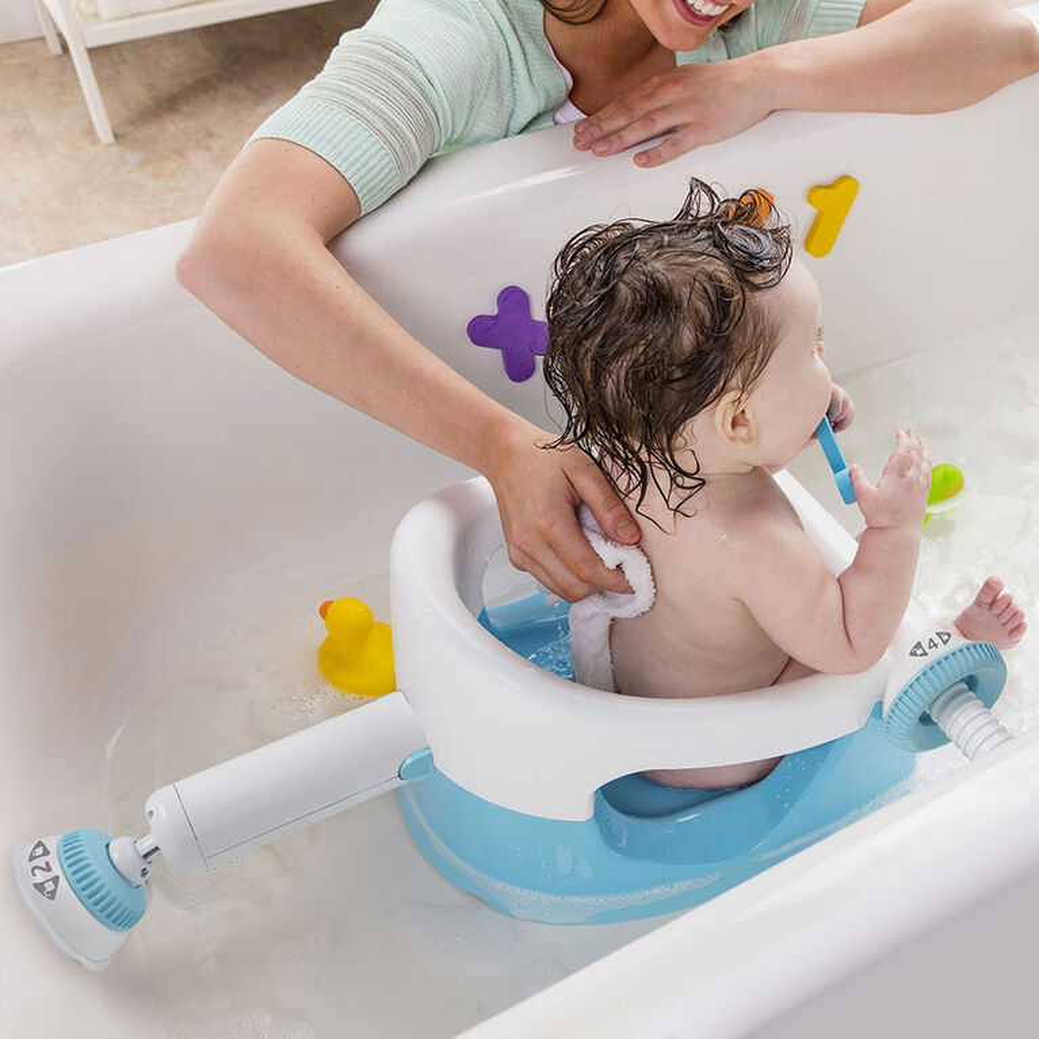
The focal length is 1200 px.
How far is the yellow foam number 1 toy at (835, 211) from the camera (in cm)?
128.5
